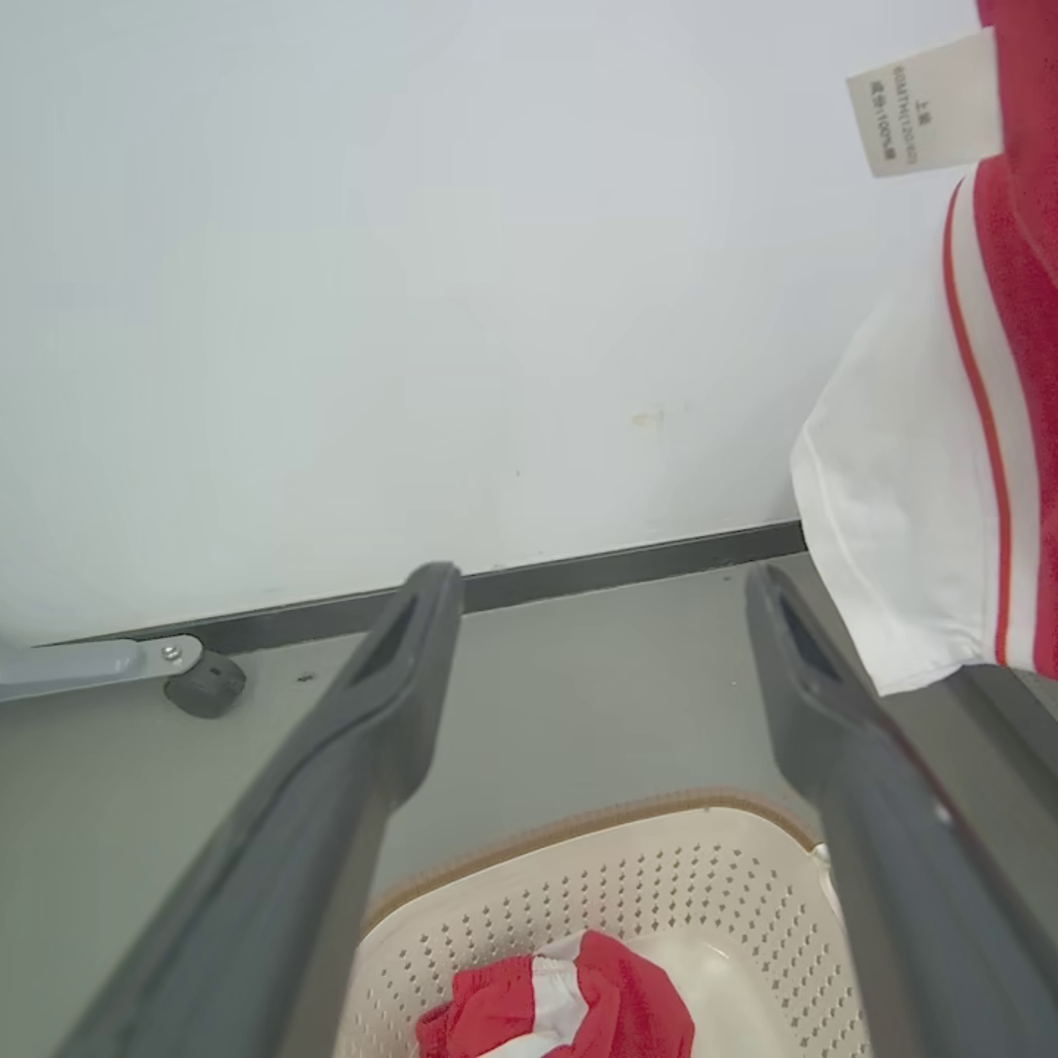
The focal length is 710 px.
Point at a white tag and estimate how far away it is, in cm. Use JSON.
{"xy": [926, 102], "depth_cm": 15.8}
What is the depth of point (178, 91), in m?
0.42
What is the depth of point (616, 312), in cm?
59.3
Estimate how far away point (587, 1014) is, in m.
0.41
